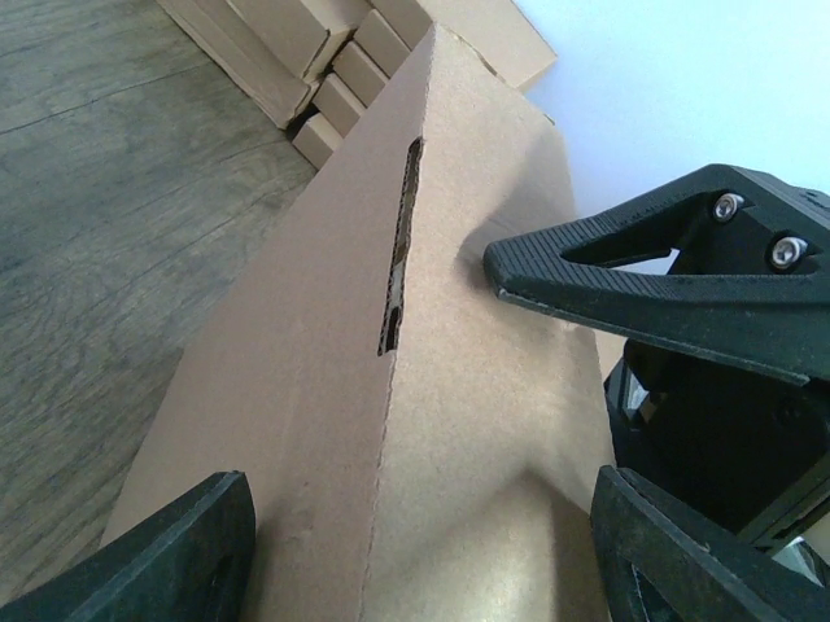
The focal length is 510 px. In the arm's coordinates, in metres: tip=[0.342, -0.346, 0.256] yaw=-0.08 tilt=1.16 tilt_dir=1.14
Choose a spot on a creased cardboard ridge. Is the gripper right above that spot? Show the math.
Creased cardboard ridge: pixel (387, 417)
Spot straight below the gripper: (128, 602)
Error right in the picture: about -0.017 m, ignoring height (the point only appears right of the landing spot because of the viewpoint)
Error up in the picture: about 0.009 m
Picture right, in the arm's axes = (cos(yaw), sin(yaw)) = (cos(-0.08), sin(-0.08)) = (0.997, -0.080)
Picture up, in the arm's axes = (-sin(yaw), cos(yaw)) = (0.080, 0.997)
Move = error right * picture right + error up * picture up = -0.017 * (0.997, -0.080) + 0.009 * (0.080, 0.997) = (-0.016, 0.010) m
New position = tip + move = (0.342, -0.346) + (-0.016, 0.010) = (0.326, -0.336) m
Distance to move = sqrt((-0.016)^2 + 0.010^2) = 0.019 m
Lined up (within 0.02 m)? 0.019 < 0.02, so yes
